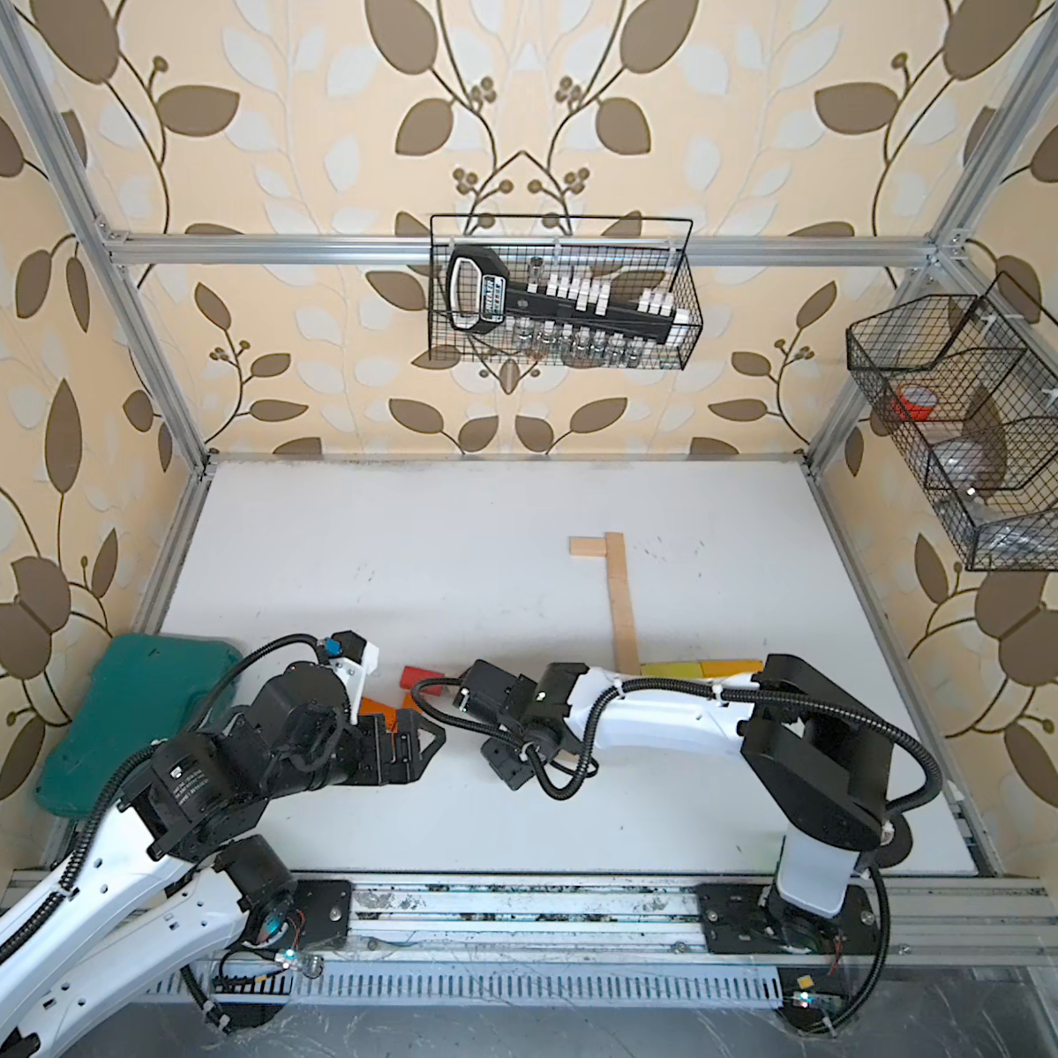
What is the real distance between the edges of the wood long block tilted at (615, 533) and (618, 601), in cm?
12.0
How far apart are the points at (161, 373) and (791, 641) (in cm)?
110.2
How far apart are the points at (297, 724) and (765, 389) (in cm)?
98.7
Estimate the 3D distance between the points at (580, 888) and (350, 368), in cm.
84.5
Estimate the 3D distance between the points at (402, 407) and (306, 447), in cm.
21.6
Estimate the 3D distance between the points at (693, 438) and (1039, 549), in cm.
61.9
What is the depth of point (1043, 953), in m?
0.735
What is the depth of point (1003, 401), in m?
0.793
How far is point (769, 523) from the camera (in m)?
1.122
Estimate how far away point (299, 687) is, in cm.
52.1
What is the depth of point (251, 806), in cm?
50.0
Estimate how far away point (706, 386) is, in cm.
113.6
